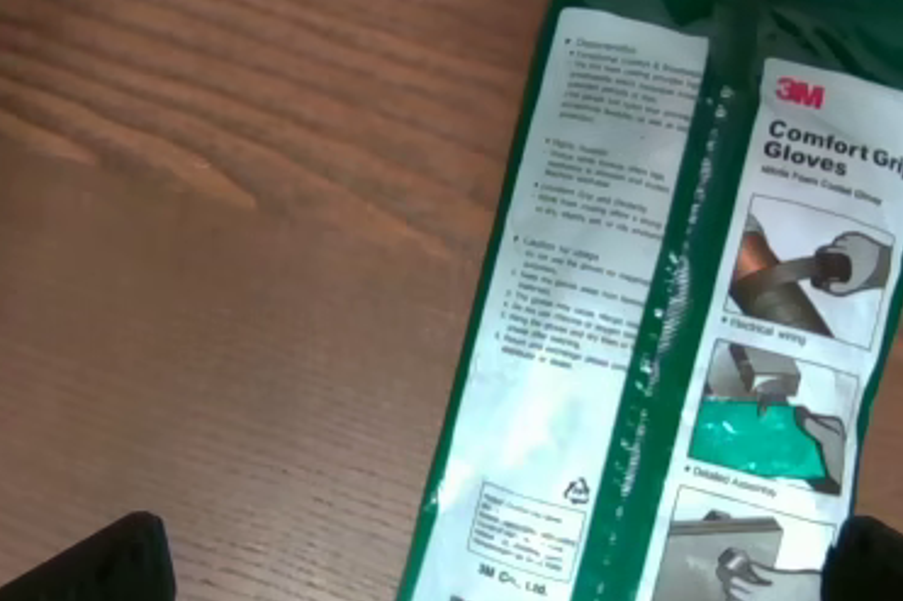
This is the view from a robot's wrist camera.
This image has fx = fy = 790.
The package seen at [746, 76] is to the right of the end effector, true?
Yes
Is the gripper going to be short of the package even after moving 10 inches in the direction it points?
No
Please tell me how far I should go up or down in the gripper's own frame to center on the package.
0.8 inches up
